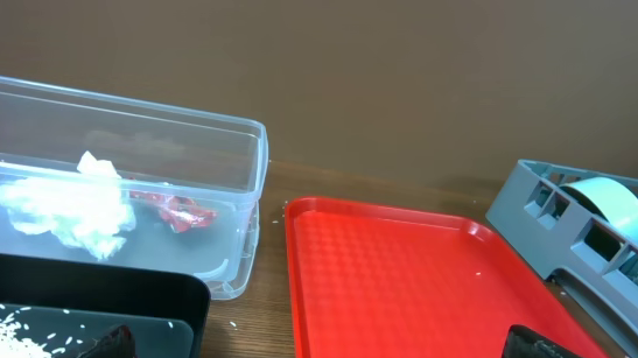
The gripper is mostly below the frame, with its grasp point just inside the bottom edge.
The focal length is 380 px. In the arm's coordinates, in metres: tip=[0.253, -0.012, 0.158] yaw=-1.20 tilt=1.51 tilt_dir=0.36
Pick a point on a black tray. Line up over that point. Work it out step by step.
Black tray: pixel (133, 296)
Where the gripper would land: below the picture
Gap right in the picture ≈ -0.114 m
Gap up in the picture ≈ 0.153 m
Picture right, in the arm's axes = (cos(yaw), sin(yaw)) = (cos(-1.20), sin(-1.20)) = (0.362, -0.932)
Picture up, in the arm's axes = (-sin(yaw), cos(yaw)) = (0.932, 0.362)
Move = gap right × picture right + gap up × picture up = -0.114 × (0.362, -0.932) + 0.153 × (0.932, 0.362) = (0.101, 0.162) m
New position = tip + move = (0.253, -0.012) + (0.101, 0.162) = (0.354, 0.150) m
Length of the move = √(0.101² + 0.162²) = 0.191 m
Lined up before moving (within 0.02 m)? 0.191 ≥ 0.02, so no
